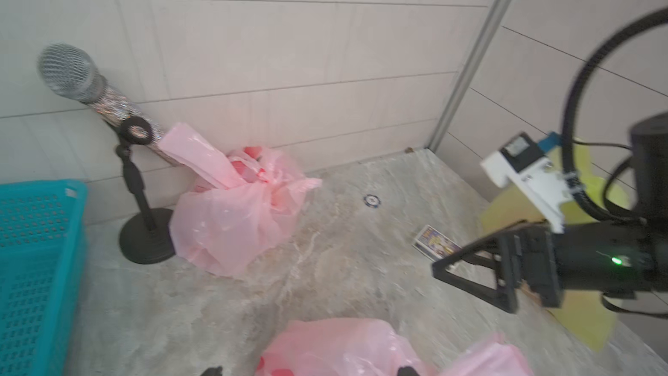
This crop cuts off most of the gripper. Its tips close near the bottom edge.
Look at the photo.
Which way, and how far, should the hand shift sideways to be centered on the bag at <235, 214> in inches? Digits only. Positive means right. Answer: -4.5
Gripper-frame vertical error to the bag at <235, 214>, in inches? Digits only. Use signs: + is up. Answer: -4.3
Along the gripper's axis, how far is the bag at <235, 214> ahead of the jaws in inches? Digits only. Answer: 12.6
